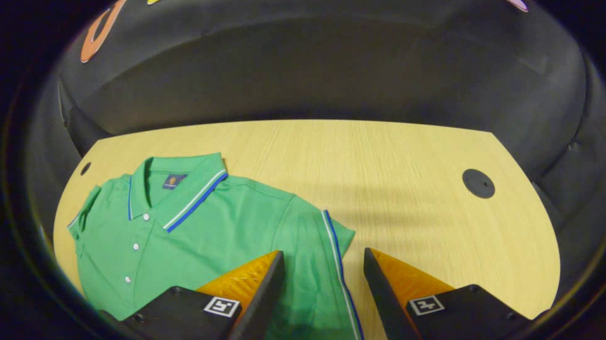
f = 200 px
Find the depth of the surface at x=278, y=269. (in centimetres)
about 12.1 centimetres
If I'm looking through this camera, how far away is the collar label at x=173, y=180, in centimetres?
about 23.5 centimetres
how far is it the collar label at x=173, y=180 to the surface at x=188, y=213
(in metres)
about 0.075 metres
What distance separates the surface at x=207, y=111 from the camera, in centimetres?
about 33.3 centimetres
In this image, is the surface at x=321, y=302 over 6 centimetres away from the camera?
yes
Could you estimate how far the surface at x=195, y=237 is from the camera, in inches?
about 6.7 inches
